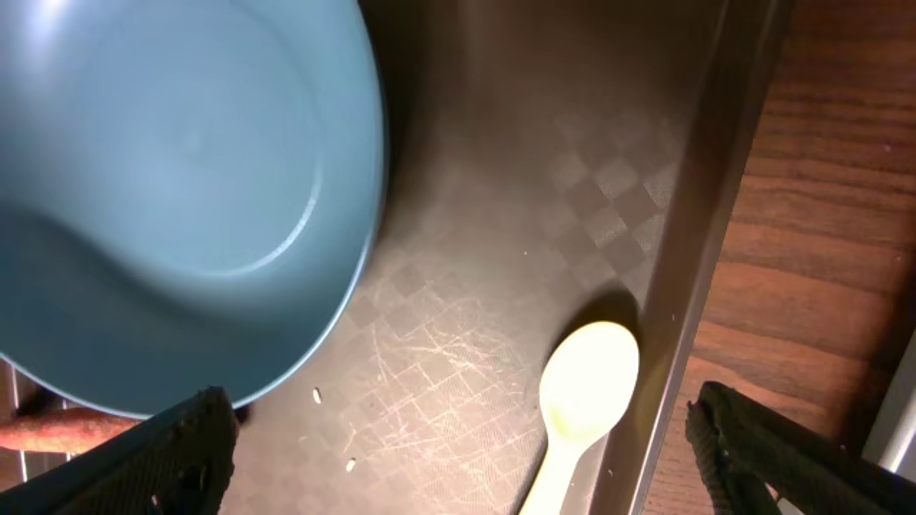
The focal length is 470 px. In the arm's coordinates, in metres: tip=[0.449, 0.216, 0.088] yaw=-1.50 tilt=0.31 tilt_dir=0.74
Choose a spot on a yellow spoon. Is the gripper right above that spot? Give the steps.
Yellow spoon: pixel (593, 365)
Spot straight below the gripper: (501, 302)
Offset right in the picture ≈ 0.035 m
Offset up in the picture ≈ -0.019 m
Picture right, in the arm's axes = (cos(yaw), sin(yaw)) = (cos(-1.50), sin(-1.50)) = (0.071, -0.997)
Picture up, in the arm's axes = (-sin(yaw), cos(yaw)) = (0.997, 0.071)
Move = offset right × picture right + offset up × picture up = 0.035 × (0.071, -0.997) + (-0.019) × (0.997, 0.071) = (-0.016, -0.036) m
New position = tip + move = (0.449, 0.216) + (-0.016, -0.036) = (0.433, 0.180) m
Distance to move = √((-0.016)² + (-0.036)²) = 0.039 m
Lined up (within 0.02 m)? 0.039 ≥ 0.02, so no
